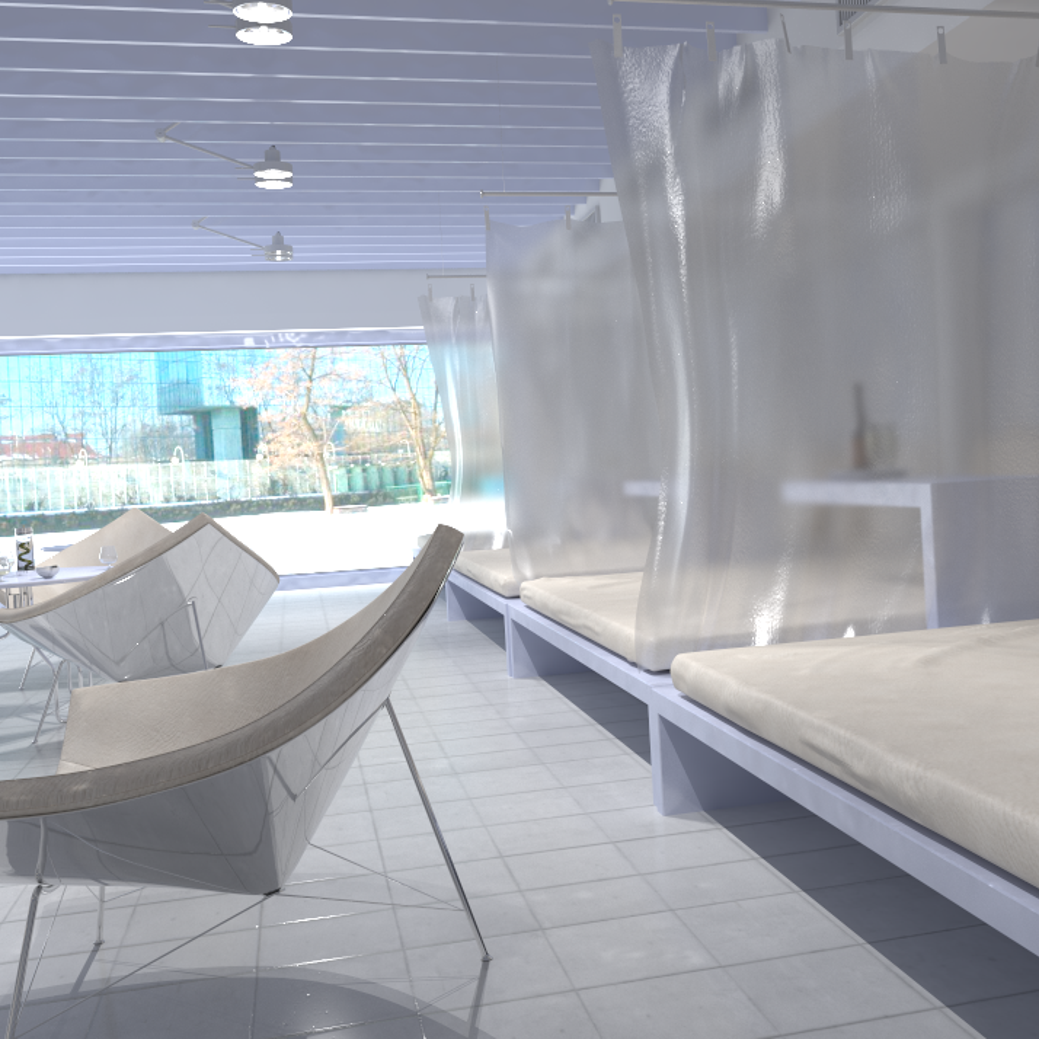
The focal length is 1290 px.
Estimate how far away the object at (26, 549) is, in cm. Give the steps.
Edges: (23, 526), (26, 572)
Actual size ≈ 17.9 cm
Apparent size = √((26 − 23)² + (572 − 526)²) = 46 px
Distance from the camera = focal length × actual size ÷ apparent size = 1290 × 17.9 ÷ 46 = 502.0 cm
